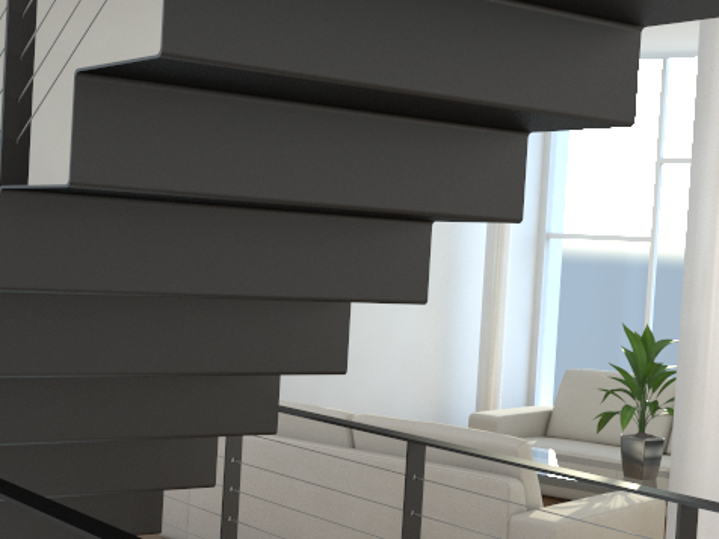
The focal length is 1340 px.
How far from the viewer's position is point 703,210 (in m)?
3.00

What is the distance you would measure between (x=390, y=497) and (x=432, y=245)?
378 cm

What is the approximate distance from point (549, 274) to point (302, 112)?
6.91 m

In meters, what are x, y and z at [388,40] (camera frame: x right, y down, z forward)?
(0.04, -0.33, 1.95)

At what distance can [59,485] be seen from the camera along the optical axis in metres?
2.99

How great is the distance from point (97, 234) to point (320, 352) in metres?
0.74

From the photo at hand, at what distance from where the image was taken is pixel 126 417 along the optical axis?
282 centimetres

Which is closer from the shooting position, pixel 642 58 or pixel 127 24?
pixel 127 24

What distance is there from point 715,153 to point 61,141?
3238 millimetres

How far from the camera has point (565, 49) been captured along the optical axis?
7.16ft

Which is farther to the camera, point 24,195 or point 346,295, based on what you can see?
point 346,295

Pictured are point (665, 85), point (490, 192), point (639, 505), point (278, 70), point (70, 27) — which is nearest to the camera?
point (278, 70)

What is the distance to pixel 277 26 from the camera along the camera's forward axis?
6.00 ft

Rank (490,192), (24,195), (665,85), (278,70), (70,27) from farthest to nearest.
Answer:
(665,85), (70,27), (490,192), (24,195), (278,70)

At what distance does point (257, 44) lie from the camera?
5.94 feet

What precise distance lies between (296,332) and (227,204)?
0.55 metres

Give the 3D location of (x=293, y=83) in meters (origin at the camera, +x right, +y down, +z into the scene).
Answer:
(-0.10, -0.27, 1.93)

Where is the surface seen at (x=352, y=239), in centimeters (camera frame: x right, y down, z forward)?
(-1, -6, 256)

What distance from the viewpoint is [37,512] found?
71.7 inches

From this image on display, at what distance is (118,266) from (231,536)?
131 cm

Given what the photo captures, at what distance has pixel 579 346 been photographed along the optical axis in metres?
8.80

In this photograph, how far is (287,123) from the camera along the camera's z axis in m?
2.15

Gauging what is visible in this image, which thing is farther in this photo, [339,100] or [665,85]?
[665,85]
